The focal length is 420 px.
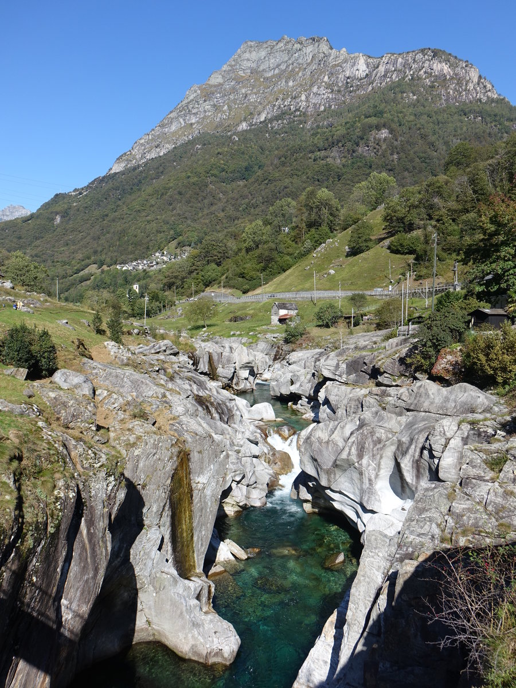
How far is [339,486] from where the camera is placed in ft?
70.3

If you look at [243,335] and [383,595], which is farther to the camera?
[243,335]

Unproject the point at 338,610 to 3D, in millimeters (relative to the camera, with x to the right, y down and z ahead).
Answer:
(2583, 8558, 13414)

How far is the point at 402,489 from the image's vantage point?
19609 mm

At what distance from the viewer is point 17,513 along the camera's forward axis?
9.59m

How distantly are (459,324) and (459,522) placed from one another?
79.8 ft

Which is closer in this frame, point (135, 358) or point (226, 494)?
point (226, 494)

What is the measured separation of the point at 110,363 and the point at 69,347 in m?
2.94

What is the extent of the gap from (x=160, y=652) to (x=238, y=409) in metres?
21.8

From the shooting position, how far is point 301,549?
1966cm

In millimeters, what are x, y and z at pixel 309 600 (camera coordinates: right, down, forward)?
(1999, 9996, 16297)

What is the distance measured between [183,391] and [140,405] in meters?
8.45

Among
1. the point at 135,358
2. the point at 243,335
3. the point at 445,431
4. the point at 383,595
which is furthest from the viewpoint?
the point at 243,335

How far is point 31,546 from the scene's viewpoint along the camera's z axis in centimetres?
963

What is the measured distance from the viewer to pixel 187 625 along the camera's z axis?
45.0ft

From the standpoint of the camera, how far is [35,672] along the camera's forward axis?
9938mm

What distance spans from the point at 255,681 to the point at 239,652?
3.82ft

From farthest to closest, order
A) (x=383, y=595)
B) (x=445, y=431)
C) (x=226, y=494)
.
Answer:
1. (x=226, y=494)
2. (x=445, y=431)
3. (x=383, y=595)

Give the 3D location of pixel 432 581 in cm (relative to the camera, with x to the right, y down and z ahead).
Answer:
(438, 595, 1049)

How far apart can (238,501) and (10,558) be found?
15258mm

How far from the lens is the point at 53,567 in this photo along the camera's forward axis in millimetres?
10328

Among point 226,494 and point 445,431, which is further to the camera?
point 226,494

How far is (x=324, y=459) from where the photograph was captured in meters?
22.2
